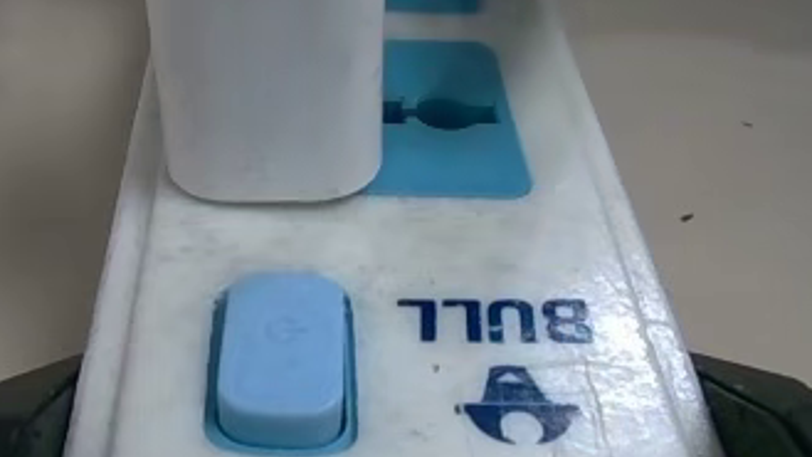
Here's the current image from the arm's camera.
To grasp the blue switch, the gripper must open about 0.5 inches.
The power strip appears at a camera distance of 3.3 inches.
